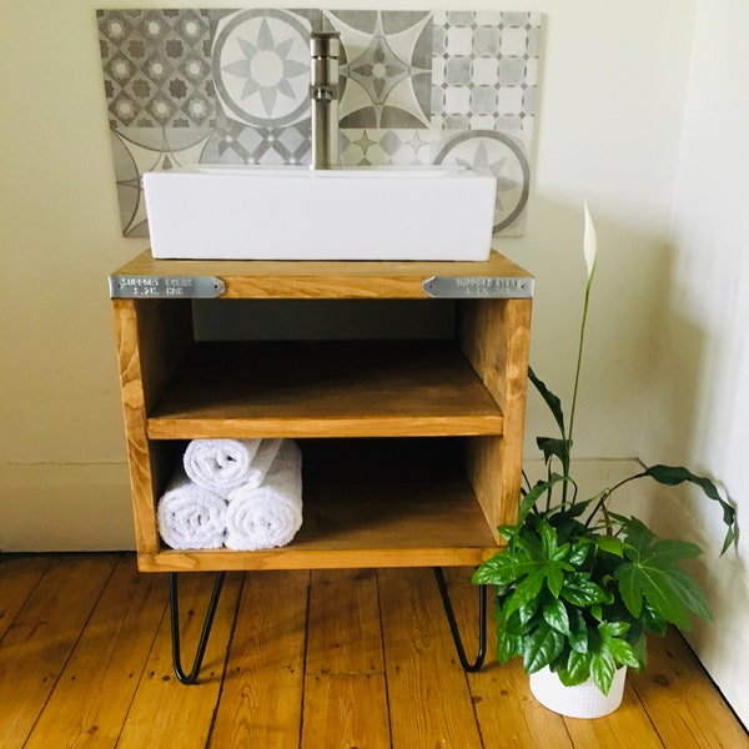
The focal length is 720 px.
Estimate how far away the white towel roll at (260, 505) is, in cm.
113.9
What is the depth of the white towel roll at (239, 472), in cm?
113.2
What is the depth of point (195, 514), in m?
1.14
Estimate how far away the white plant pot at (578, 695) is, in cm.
121.5
